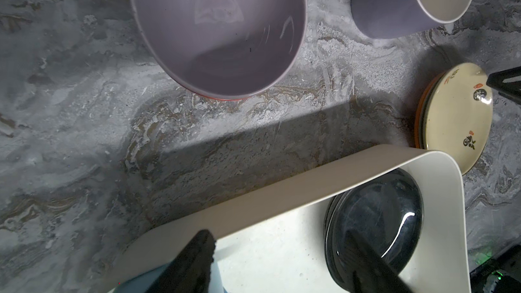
In which direction and by how much should the end effector translate sideways to align with the cream-white plastic bin seen at (283, 242), in mm? Return JSON. Count right as positive.
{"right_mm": 7}
Is the pale yellow plate seen at (459, 109) left or right of the gripper, and by how much, in mm? Return JSON. Use signs: + is right.
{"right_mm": 273}
How far should the end effector advance along its axis to be level with the pale yellow plate seen at (459, 109), in mm? Return JSON.
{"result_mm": 229}
